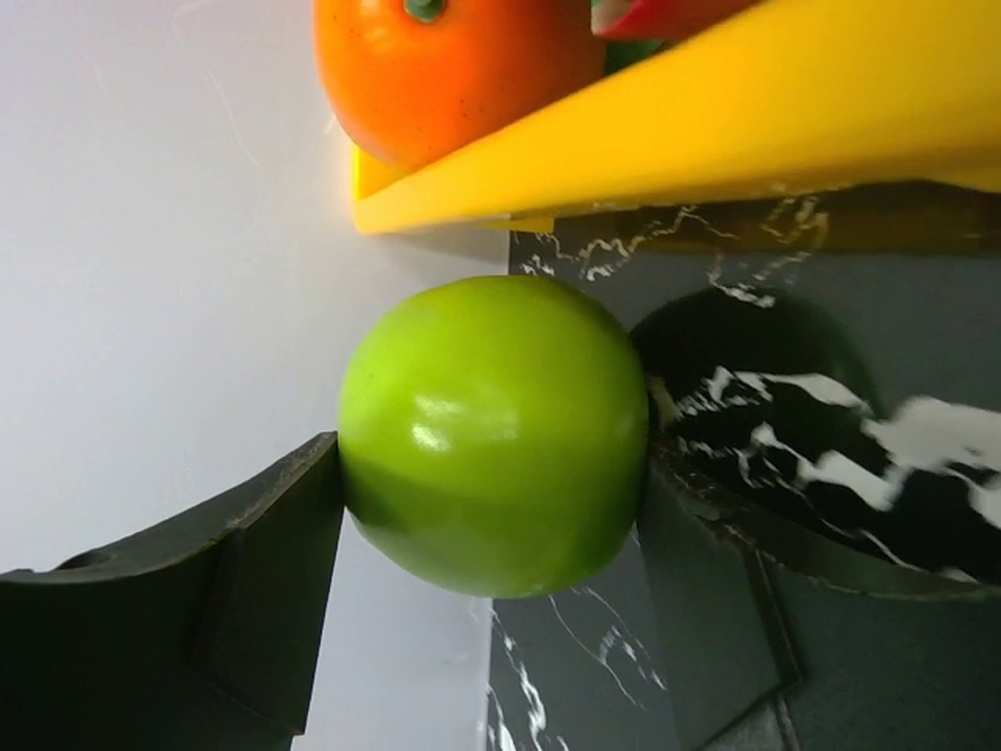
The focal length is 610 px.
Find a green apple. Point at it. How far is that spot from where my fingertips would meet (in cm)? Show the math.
Where the fingertips would meet: at (494, 460), depth ≈ 14.9 cm
Green apple: at (491, 423), depth ≈ 11.8 cm
Ahead = object depth - fingertip depth = 11.8 - 14.9 = -3.1 cm
Right of the fingertips ≈ 0.0 cm
Down from the fingertips ≈ -1.1 cm
Straight-line distance = √(ahead² + right² + down²) = √((-3.1)² + 0.0² + (-1.1)²) = 3.3 cm
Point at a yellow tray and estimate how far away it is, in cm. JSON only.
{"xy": [804, 94], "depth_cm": 4.2}
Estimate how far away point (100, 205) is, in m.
0.194
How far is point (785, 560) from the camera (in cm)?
8.4
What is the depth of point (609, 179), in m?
0.064
